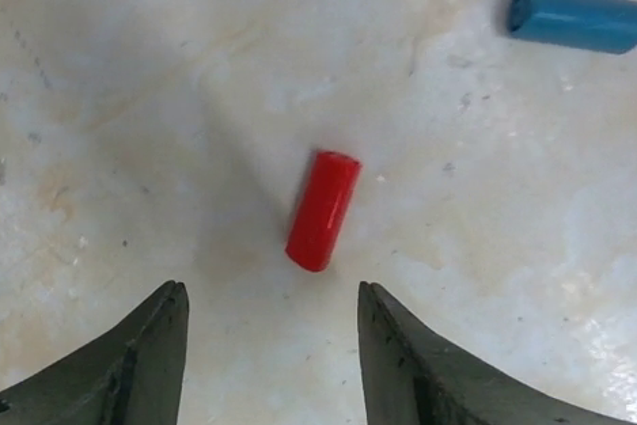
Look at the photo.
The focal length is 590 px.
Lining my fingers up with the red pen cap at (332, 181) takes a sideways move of 1.6 cm right.
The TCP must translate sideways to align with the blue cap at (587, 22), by 7.5 cm right.
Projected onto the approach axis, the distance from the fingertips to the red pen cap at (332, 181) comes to 2.5 cm.
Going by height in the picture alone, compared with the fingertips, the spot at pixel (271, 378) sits lower.
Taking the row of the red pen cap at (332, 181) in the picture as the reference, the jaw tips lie below it.
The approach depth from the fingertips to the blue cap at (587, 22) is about 4.5 cm.
